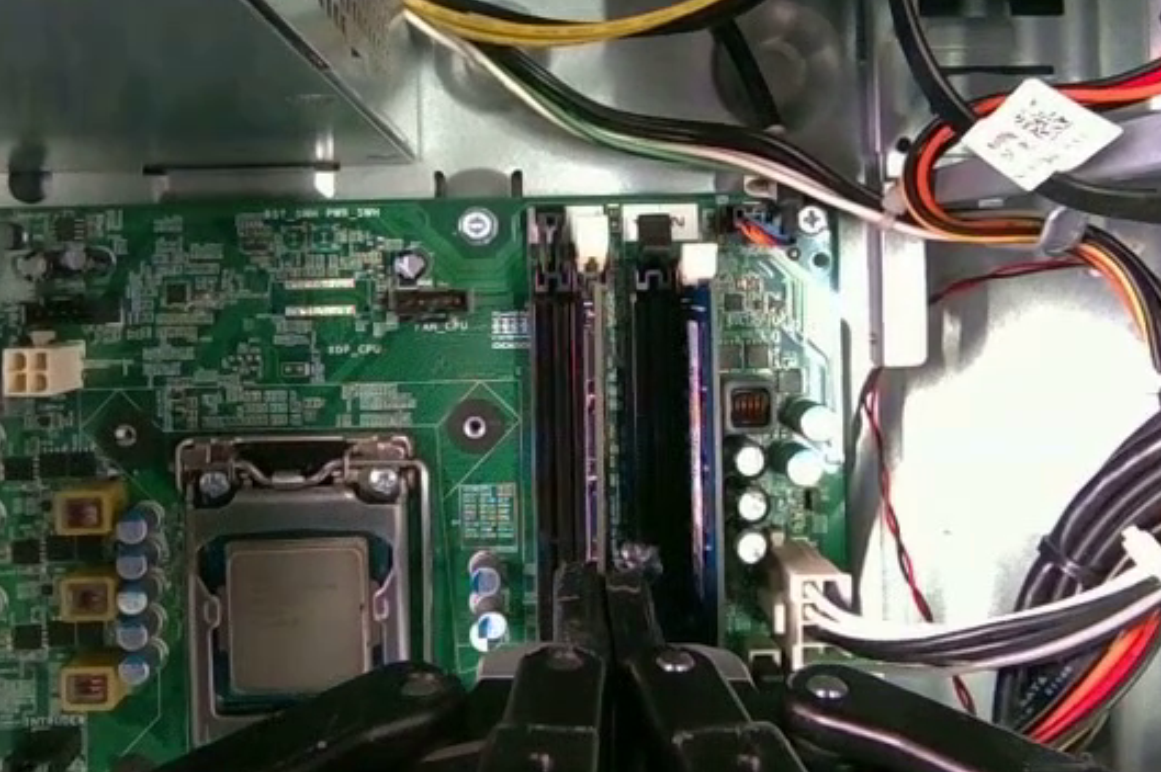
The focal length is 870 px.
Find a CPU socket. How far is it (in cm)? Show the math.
Pixel: (297, 606)
Endpoints: (186, 591), (429, 576)
Size in pixels = sqrt((429 - 186)^2 + (591 - 576)^2) = 243 px
Actual size ≈ 5.1 cm
Depth = focal length * actual size / size in pixels = 870 * 5.1 / 243 = 18.3 cm
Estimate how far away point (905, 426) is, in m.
0.21
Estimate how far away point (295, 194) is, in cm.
19.2
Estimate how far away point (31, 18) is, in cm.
8.1
